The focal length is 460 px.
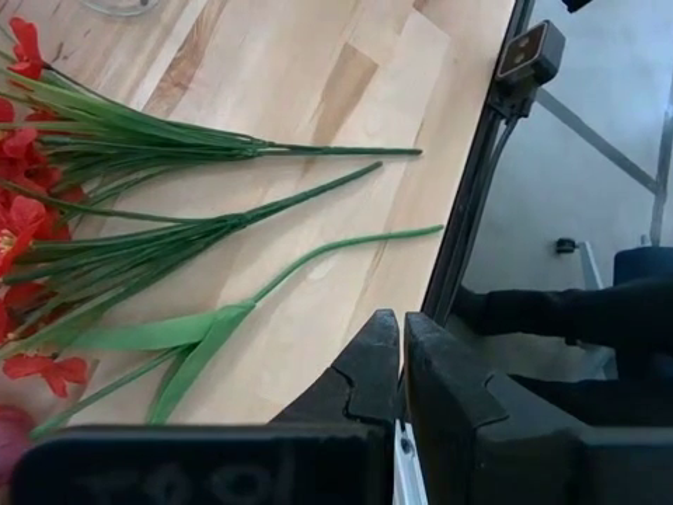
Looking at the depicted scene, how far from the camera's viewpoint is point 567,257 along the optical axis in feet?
5.333

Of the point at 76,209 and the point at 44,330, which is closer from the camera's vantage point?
the point at 44,330

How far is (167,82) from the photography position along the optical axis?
28.8 centimetres

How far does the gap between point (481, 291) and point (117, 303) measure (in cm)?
131.8

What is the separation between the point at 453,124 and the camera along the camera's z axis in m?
0.380

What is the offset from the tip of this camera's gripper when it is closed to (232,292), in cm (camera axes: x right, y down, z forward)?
(-8.1, 0.5, 17.7)

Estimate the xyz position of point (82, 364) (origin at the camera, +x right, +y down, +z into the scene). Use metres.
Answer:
(-0.126, 0.056, 0.232)

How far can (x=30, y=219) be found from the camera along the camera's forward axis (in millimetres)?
202

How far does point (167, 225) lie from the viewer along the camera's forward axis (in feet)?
0.902

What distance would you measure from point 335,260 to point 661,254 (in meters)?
1.057

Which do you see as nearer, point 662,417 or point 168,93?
point 168,93

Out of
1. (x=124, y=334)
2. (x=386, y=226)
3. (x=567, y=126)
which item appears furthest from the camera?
(x=567, y=126)

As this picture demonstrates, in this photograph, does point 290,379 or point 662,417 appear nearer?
point 290,379

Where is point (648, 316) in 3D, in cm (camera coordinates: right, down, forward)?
(56.6, 11.6, 78.3)

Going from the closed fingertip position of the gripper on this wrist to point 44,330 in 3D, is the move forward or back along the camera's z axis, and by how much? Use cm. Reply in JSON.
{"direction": "forward", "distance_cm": 11.3}

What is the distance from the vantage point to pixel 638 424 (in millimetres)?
770

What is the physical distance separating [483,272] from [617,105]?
3.738 ft

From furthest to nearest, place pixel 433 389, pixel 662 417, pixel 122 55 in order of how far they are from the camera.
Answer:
pixel 662 417 → pixel 122 55 → pixel 433 389

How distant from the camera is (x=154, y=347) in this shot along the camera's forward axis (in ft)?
0.819

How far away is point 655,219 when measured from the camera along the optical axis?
1909 millimetres

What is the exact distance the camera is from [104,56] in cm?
27.5

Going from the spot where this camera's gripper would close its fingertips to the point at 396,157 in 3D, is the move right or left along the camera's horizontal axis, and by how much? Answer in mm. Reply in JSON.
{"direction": "right", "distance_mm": 30}

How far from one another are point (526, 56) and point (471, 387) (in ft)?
1.248

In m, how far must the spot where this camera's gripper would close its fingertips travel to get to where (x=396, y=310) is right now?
0.226

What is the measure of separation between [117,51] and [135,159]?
0.234 ft

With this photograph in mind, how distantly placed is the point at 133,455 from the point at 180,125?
265 mm

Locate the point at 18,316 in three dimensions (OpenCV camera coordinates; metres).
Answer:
(-0.152, 0.031, 0.225)
